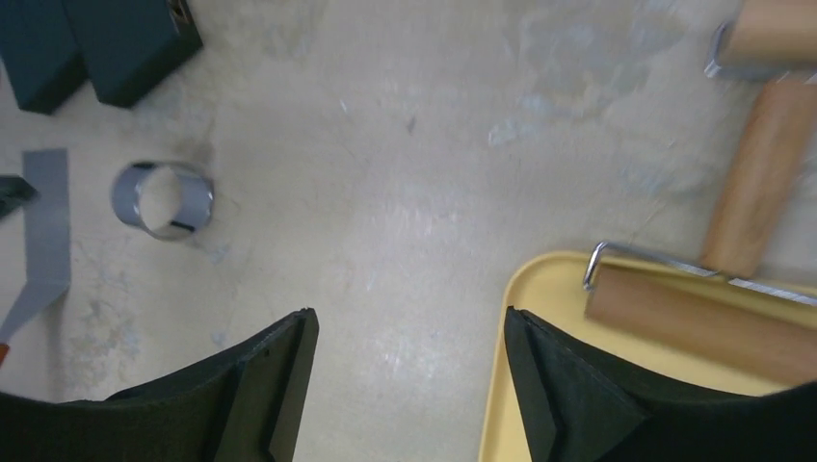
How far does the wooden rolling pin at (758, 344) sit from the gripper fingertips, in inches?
6.6
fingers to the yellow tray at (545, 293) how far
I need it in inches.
4.9
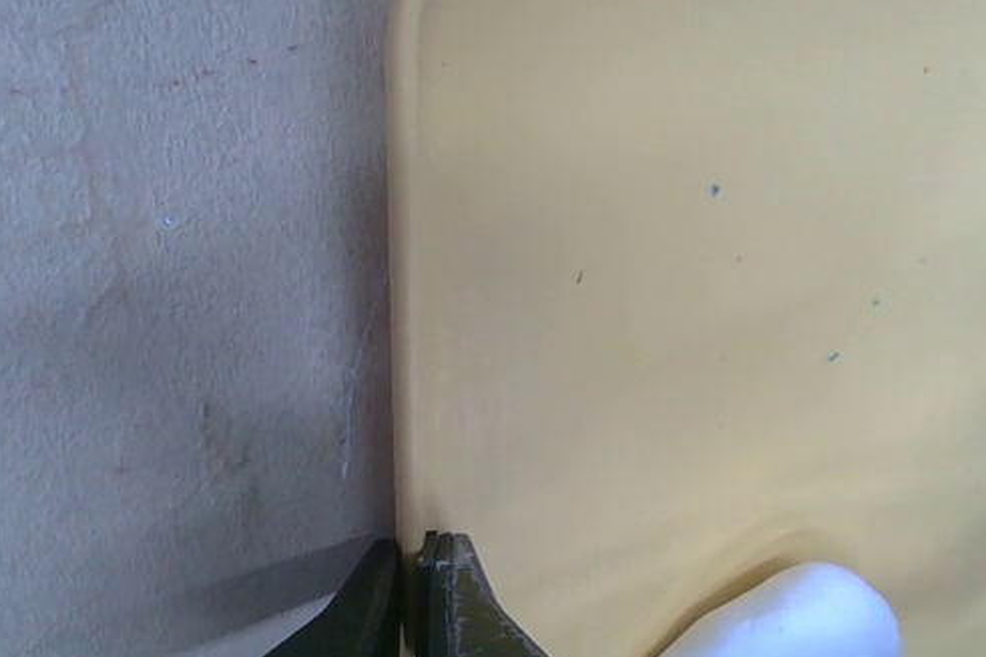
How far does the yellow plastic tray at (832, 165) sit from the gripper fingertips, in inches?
4.1
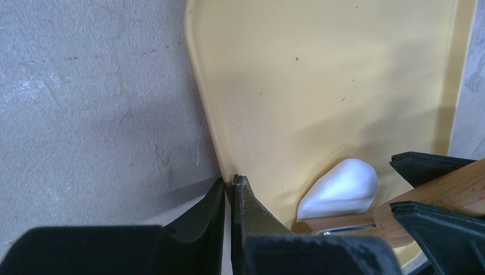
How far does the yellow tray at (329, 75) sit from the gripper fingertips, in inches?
3.6
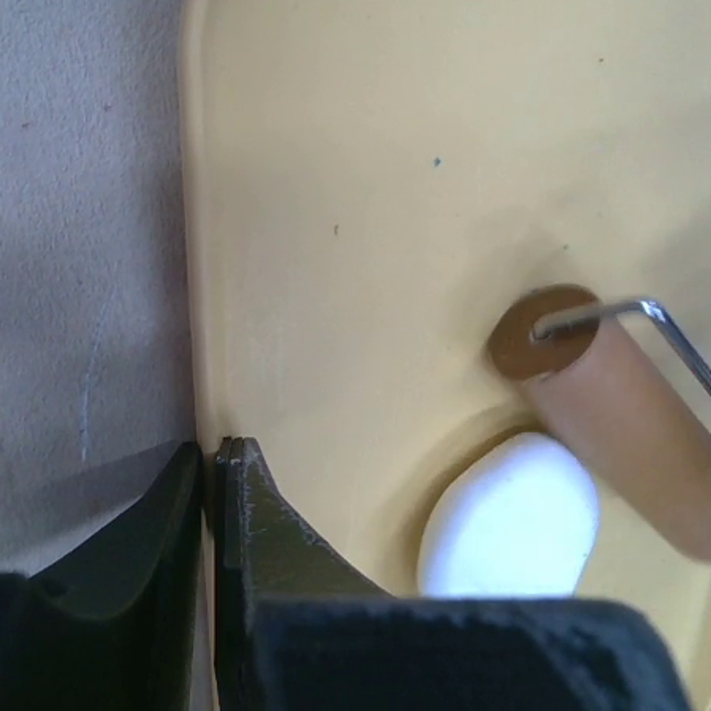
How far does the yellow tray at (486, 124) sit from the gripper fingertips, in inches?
3.8
